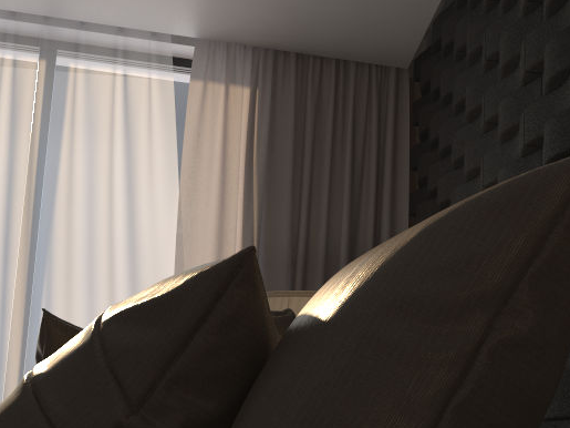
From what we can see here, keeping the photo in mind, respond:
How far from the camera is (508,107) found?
269cm

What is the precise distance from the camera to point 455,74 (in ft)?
11.5

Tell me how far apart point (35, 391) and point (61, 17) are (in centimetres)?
311

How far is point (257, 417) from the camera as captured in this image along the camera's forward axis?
3.30ft

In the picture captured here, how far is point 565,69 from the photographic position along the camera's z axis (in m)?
2.28

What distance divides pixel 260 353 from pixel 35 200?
2.98 metres

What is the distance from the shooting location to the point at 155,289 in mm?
1187

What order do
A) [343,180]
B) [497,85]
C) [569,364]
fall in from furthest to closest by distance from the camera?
[343,180]
[497,85]
[569,364]

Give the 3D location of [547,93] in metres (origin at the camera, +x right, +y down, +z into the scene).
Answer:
(0.65, -0.30, 2.43)

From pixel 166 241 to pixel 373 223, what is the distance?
0.88 metres

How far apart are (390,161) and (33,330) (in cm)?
166

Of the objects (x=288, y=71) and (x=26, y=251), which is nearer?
(x=26, y=251)

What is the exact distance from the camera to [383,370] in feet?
3.09

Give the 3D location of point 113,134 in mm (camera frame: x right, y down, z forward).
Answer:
(-714, -327, 4085)

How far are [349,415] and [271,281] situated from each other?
3.09 meters

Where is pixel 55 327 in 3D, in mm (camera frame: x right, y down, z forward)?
(-363, 180, 1537)

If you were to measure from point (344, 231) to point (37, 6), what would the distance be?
1.55 m

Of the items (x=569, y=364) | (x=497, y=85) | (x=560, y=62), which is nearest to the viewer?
(x=569, y=364)

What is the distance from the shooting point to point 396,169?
4.27 metres

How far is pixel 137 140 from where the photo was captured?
159 inches

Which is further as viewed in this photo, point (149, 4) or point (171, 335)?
point (149, 4)

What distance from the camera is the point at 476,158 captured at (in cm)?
305
